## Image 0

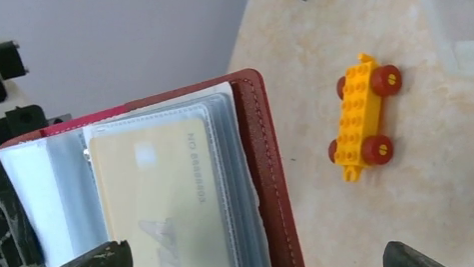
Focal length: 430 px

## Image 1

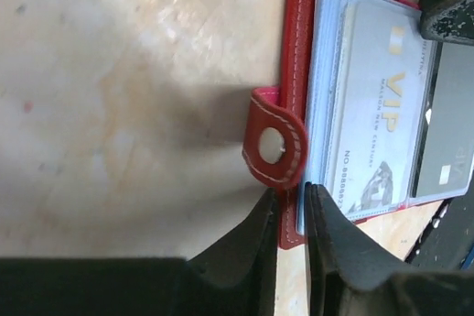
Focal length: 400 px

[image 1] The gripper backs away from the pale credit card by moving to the left.
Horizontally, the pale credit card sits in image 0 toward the left.
